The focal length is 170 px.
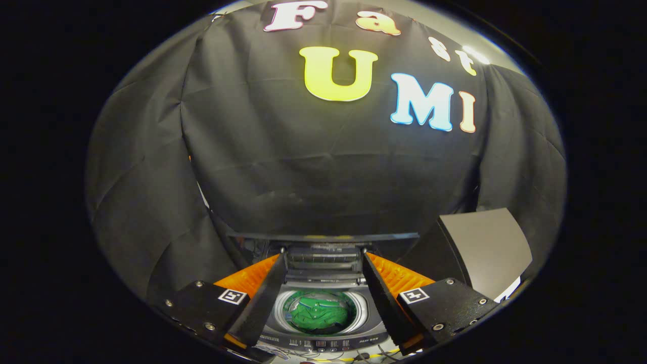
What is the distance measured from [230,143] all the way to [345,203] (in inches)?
25.02

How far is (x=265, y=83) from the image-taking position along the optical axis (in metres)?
0.482

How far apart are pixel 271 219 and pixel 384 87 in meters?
0.910

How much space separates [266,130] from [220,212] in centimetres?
48.0

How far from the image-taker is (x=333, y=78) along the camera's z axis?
54.5cm

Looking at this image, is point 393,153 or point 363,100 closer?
point 363,100

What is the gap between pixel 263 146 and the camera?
632mm

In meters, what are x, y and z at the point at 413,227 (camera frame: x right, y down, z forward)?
(0.597, 0.312, 1.016)

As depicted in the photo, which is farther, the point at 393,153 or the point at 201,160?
the point at 393,153

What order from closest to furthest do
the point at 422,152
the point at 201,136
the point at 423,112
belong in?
the point at 201,136, the point at 423,112, the point at 422,152

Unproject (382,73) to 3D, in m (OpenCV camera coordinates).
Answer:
(0.246, -0.594, 0.532)

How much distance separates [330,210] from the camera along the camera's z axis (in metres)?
0.868

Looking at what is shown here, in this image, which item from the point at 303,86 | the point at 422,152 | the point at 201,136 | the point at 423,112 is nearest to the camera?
the point at 201,136

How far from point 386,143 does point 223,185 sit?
2.523 feet

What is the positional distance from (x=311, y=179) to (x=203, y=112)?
1.951ft

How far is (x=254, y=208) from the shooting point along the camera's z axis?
731 mm

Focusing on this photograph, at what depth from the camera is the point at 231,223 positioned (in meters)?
0.720

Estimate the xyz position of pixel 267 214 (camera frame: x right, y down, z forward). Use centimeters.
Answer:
(-29.2, 14.8, 77.8)

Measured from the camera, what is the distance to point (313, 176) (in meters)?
0.771

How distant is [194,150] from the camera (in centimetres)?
47.2

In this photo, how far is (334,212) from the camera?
2.892ft

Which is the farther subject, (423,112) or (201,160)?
(423,112)

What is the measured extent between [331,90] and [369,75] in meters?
0.197
